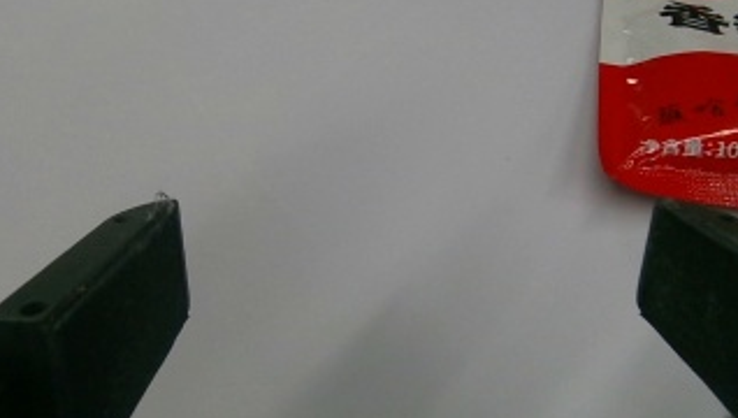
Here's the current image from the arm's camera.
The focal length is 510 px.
### Measure how far the spot at pixel (219,156) and the spot at pixel (664,386) are from each other. I need it in m. Format: JSON
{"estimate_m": 0.168}

### Give me the range from the camera to the spot at pixel (664,386). I need it in m. Format: JSON
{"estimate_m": 0.140}

### The spot at pixel (219,156) further away than the spot at pixel (284,40)? Format: JSON
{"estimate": false}

### Let me know the depth of the spot at pixel (407,31). I need it in m. Format: JSON
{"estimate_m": 0.233}

### Which is nearer to the camera, would you say: the spot at pixel (135,377) or the spot at pixel (133,89)? Format: JSON
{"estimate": "spot at pixel (135,377)"}

### the depth at the spot at pixel (704,68)? I need it in m. Format: JSON
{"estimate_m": 0.180}

### how far the spot at pixel (704,68) from the spot at pixel (407,31)
I need it in m. Format: JSON
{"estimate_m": 0.120}

